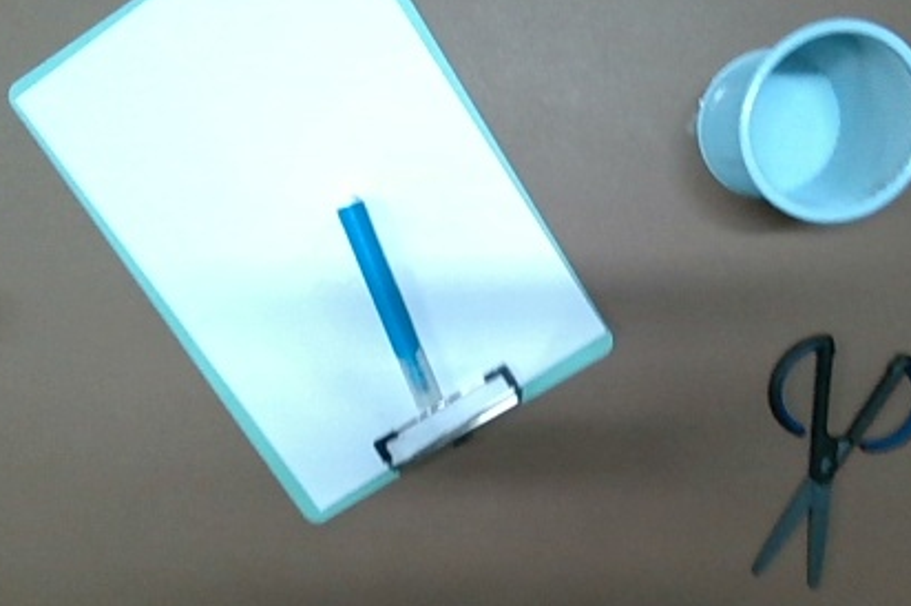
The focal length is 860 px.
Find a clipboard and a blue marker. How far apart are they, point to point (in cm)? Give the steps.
Clipboard: pixel (273, 87), depth ≈ 48.2 cm
Blue marker: pixel (357, 224), depth ≈ 48.3 cm
Gap in the image plane ≈ 9.1 cm
Depth gap = 48.3 − 48.2 = 0.1 cm
Total distance = √(gap in the image plane² + depth gap²) = √(9.1² + 0.1²) = 9.1 cm
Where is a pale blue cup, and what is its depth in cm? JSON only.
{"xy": [814, 124], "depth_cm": 48.3}
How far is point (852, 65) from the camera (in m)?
0.438
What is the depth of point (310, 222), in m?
0.499
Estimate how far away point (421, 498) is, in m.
0.540
